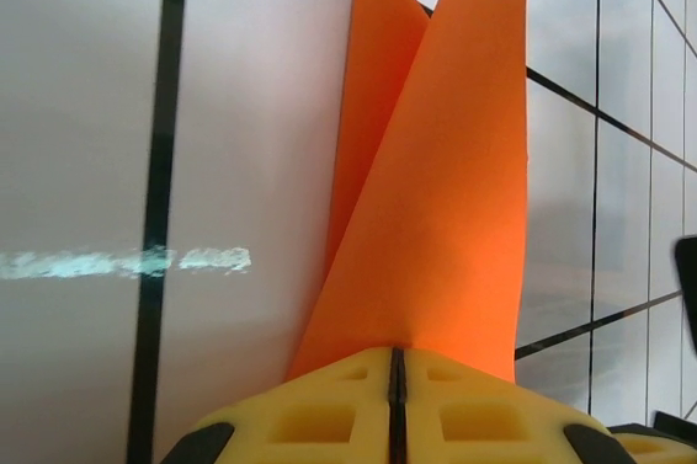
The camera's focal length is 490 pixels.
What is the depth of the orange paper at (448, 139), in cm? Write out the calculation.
Real span ≈ 4.0 cm
Edges: (340, 129), (525, 147)
Apparent span = √((525 − 340)² + (147 − 129)²) = 186 px
Depth = focal length × real span / apparent span = 490 × 4.0 / 186 = 10.5 cm
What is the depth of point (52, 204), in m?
0.07
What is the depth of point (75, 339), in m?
0.07
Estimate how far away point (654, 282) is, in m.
0.31
